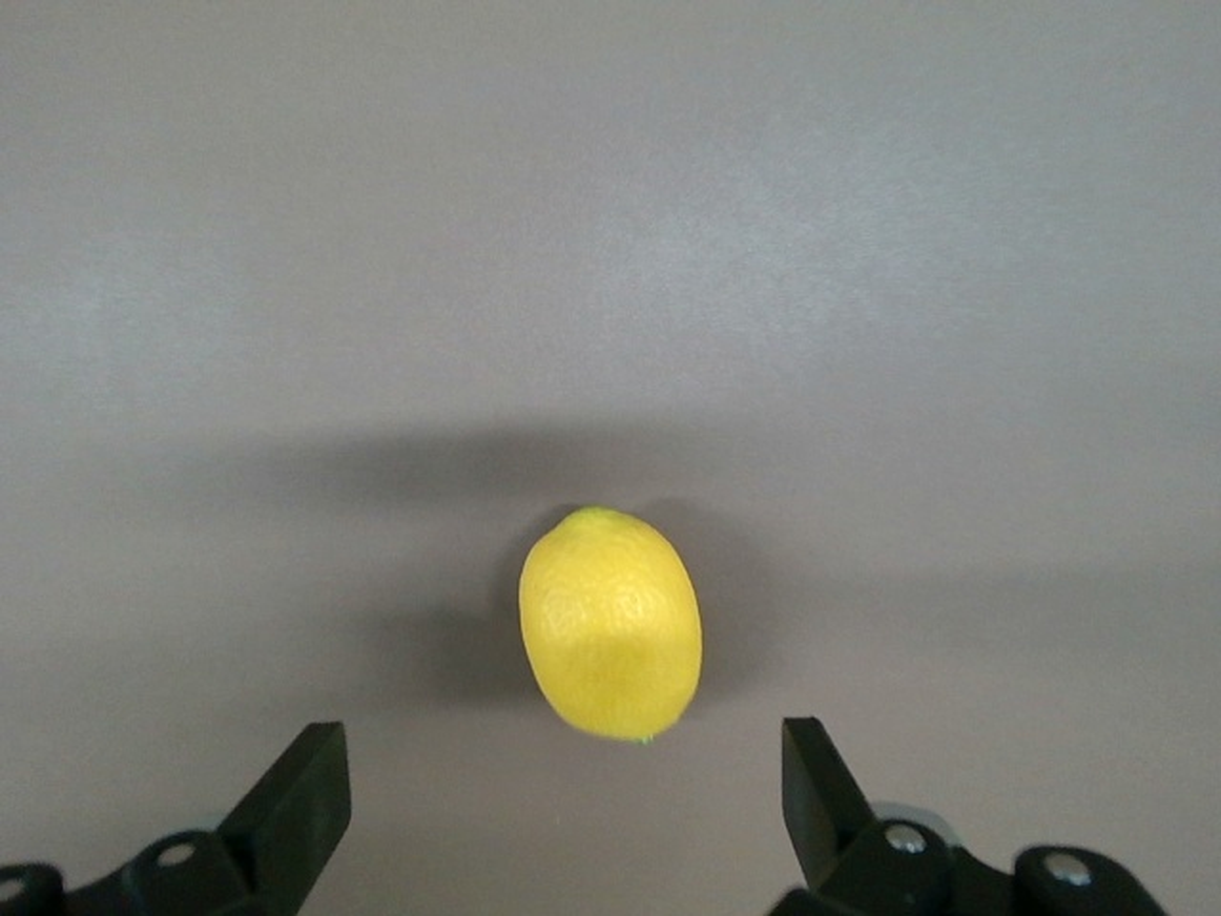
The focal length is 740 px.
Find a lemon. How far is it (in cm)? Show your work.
Location: (607, 596)
Edges: (610, 510), (610, 737)
Span in the image = 737 − 510 = 227 px
Actual span ≈ 7.9 cm
Depth = focal length × actual span ÷ span in the image = 740 × 7.9 ÷ 227 = 25.8 cm
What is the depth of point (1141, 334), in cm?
27.4
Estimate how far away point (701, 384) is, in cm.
28.5
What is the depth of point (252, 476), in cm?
29.9
